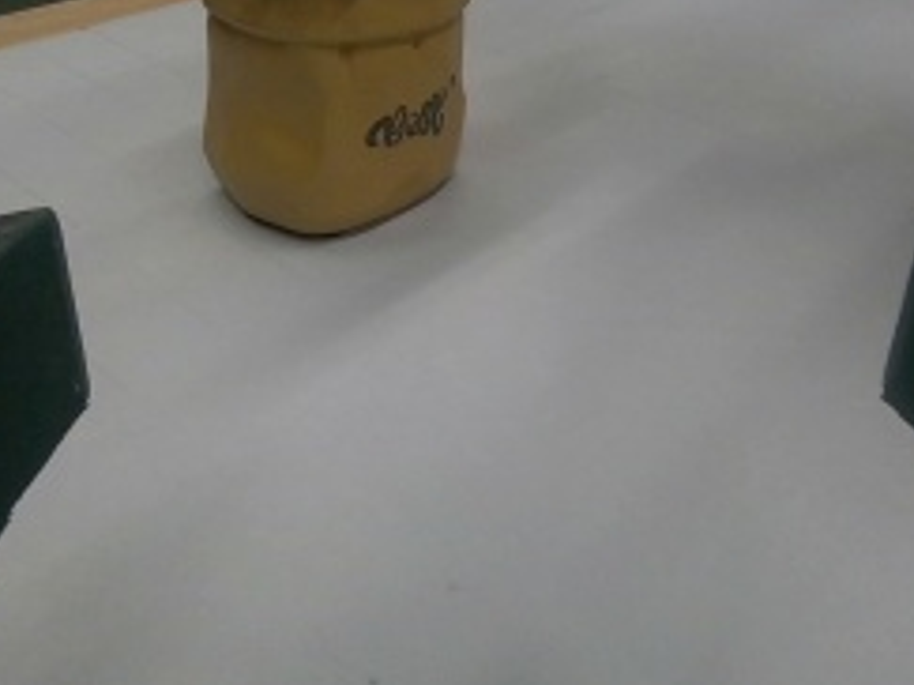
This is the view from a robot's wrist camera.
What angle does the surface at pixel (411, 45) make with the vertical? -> 2 degrees
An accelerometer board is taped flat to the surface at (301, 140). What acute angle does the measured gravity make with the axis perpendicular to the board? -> 78 degrees
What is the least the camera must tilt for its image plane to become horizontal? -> 49 degrees
